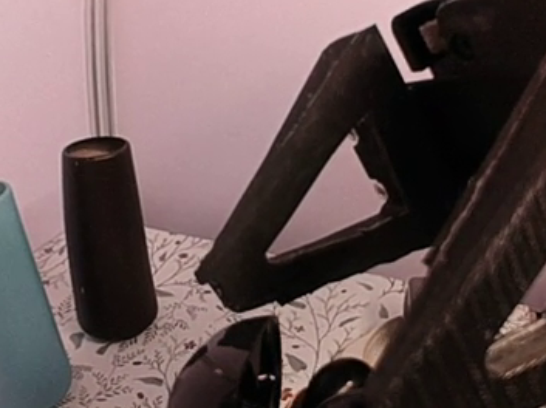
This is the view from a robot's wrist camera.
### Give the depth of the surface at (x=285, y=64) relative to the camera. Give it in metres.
0.701 metres.

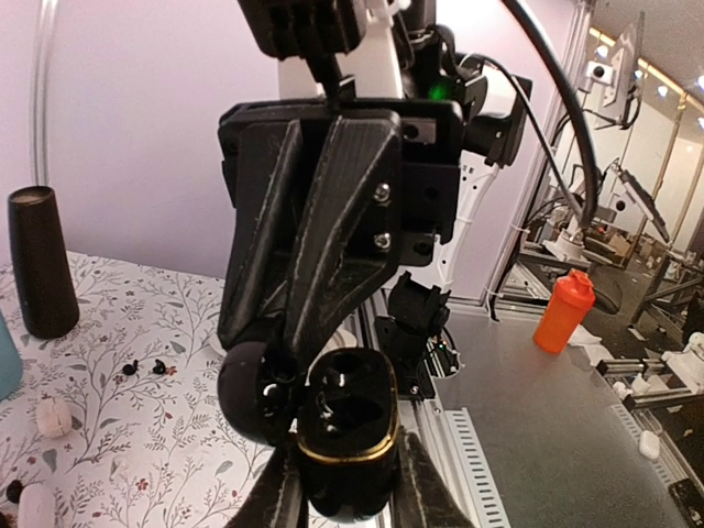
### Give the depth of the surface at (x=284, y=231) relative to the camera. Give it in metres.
0.112 metres.

